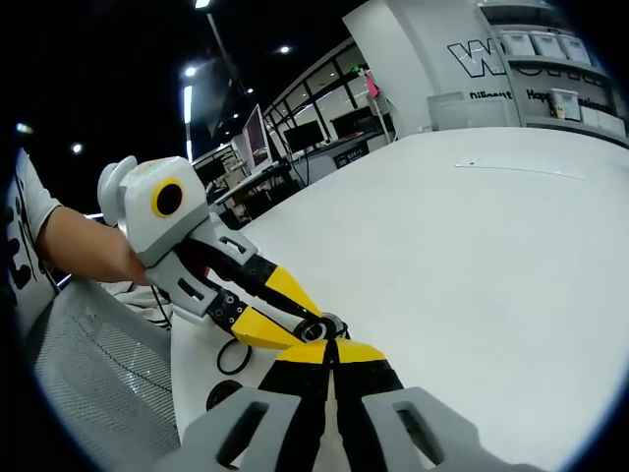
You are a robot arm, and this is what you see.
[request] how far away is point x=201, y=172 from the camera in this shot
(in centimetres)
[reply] approx. 294.8 centimetres
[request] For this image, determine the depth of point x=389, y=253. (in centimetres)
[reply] approx. 20.8 centimetres
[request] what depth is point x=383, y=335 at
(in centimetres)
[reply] approx. 13.1 centimetres
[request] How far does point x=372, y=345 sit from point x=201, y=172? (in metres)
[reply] approx. 3.717 metres
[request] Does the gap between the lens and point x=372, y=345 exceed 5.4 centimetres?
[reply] yes
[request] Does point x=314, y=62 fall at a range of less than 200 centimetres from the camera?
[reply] no
